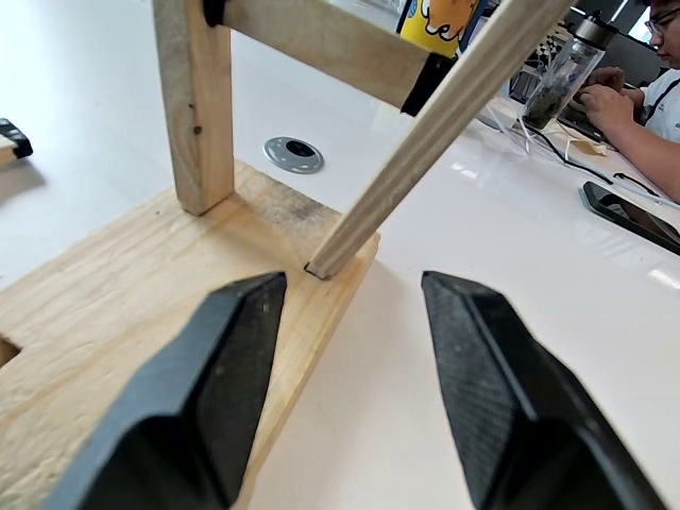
> So is the spot at x=350, y=429 further from the camera than 16 inches, would you say? True or false?
False
> How far away does the spot at x=575, y=198 sit from the point where this was shot?
Around 18.8 inches
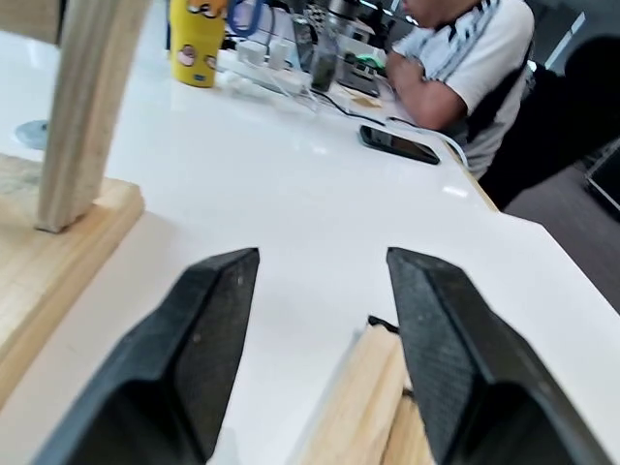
> So is the spot at x=88, y=179 further from the camera than 4.4 inches, would you say? True or false?
True
> How far away does the spot at x=424, y=115 sit from the point where this was shot?
Around 29.4 inches
